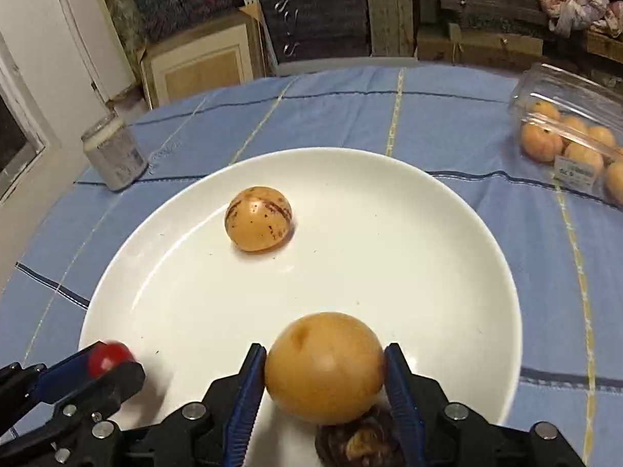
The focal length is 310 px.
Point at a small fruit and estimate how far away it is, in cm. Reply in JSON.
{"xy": [541, 144], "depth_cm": 21.0}
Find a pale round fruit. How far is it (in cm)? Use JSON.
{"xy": [326, 361], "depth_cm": 10.0}
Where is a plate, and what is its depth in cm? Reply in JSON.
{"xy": [385, 248], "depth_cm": 19.3}
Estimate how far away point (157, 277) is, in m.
0.210
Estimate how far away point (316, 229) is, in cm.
21.2
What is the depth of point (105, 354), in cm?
13.5
